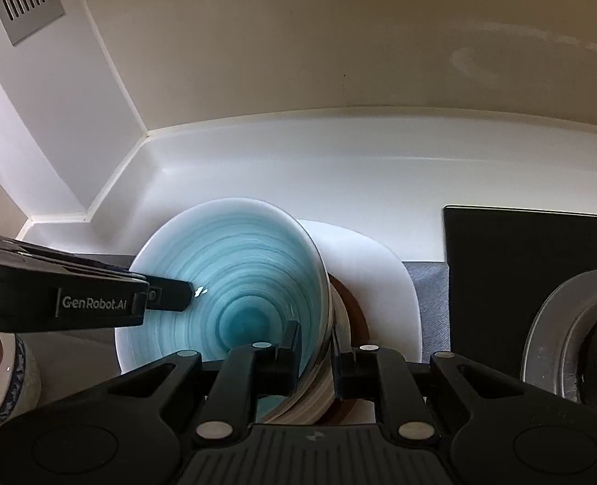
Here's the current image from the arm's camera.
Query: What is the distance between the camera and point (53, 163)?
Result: Approx. 29.0 cm.
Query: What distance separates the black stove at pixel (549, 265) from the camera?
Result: Approx. 24.0 cm.
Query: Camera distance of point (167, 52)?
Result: Approx. 32.7 cm.
